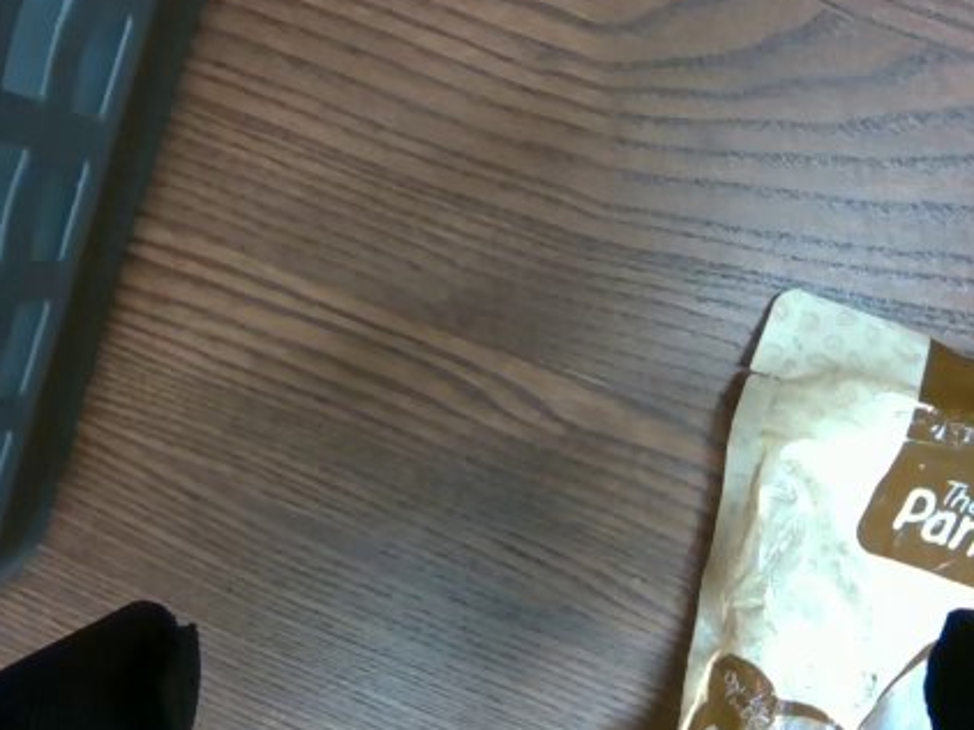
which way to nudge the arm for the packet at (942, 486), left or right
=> right
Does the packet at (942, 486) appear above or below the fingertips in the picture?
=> above
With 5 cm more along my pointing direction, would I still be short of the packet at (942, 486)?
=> yes
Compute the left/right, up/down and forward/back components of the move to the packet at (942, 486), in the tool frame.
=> 10.8 cm to the right, 4.0 cm down and 9.7 cm forward
